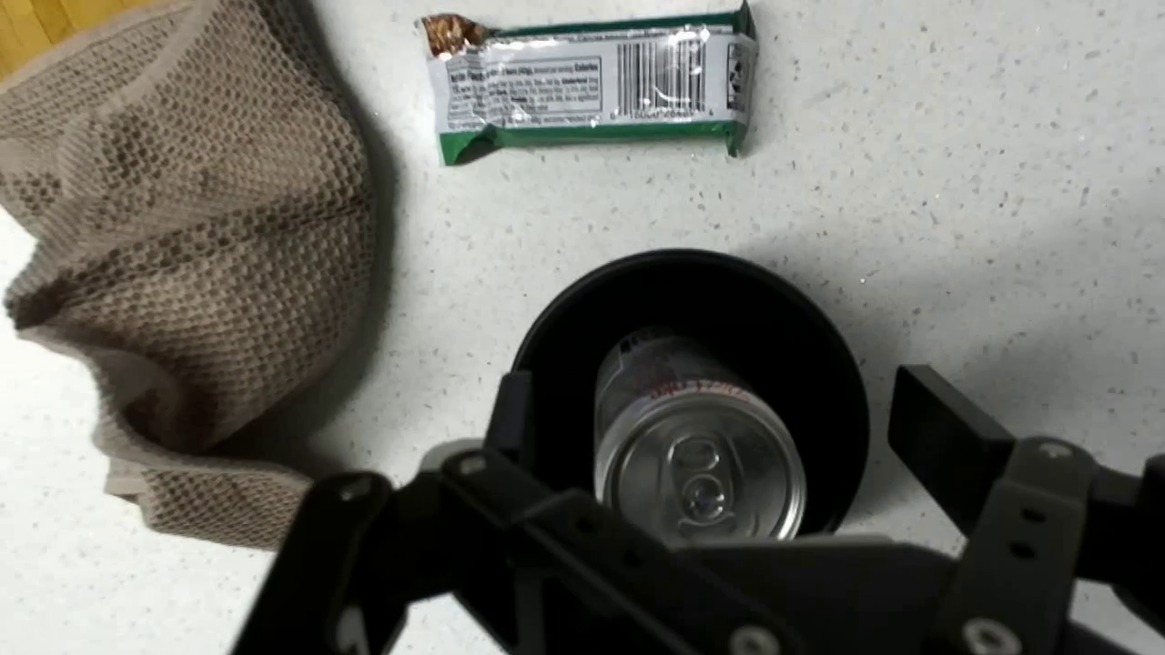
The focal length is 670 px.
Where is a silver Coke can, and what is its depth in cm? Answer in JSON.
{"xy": [697, 460], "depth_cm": 17.3}
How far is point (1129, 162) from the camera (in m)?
0.242
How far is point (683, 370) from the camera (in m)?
0.183
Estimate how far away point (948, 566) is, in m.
0.093
